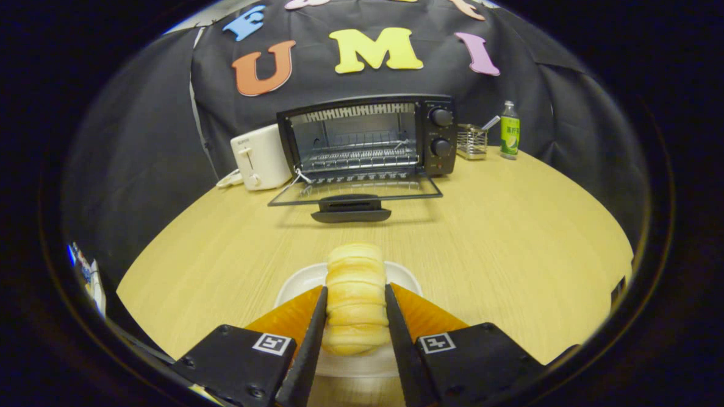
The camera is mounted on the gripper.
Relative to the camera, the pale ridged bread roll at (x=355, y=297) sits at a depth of 11.6 cm.
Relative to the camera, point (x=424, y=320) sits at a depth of 8.7 cm.
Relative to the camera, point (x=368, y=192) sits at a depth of 36.8 cm.
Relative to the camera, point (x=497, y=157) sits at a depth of 49.8 cm.
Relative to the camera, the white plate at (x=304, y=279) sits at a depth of 18.9 cm.
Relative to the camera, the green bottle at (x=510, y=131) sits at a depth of 41.6 cm.
